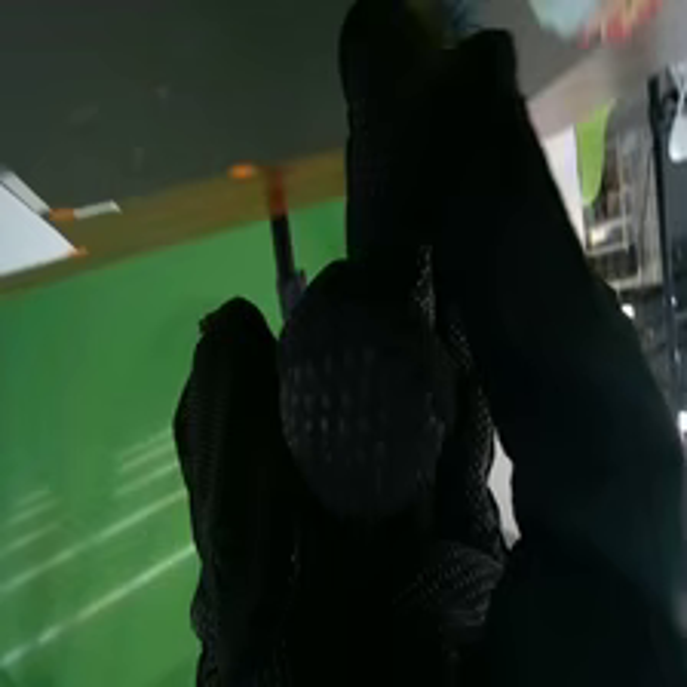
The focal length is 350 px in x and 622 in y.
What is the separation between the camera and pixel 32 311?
85.1 centimetres

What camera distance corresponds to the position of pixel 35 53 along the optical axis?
0.126m

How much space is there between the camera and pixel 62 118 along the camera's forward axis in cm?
15.7

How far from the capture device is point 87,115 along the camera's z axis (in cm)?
16.1

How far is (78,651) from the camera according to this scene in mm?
867

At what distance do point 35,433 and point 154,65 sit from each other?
996 millimetres

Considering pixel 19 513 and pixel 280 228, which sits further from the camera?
pixel 19 513

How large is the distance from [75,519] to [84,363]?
225mm

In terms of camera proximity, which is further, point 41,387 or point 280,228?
point 41,387

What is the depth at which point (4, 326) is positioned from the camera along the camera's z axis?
826mm

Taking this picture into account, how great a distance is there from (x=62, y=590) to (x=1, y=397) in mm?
300

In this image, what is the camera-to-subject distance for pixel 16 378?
83.4 centimetres

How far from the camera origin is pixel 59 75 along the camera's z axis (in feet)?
0.451

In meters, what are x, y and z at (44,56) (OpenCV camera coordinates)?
(-0.113, -0.060, 0.129)

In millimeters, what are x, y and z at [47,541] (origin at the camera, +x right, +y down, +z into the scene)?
(-739, 278, 848)

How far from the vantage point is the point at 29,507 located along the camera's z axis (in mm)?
836

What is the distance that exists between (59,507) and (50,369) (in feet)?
0.644

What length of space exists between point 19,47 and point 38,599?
3.418 feet

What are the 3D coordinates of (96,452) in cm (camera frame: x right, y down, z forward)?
(-65.6, 16.4, 90.0)

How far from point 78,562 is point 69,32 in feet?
3.362
